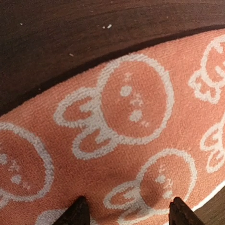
<question>Quick one: gripper-relative move to the orange towel at (133, 136), all three components? In centimeters, please.</question>
<answer>right 0.2, up 4.1, forward 1.7</answer>
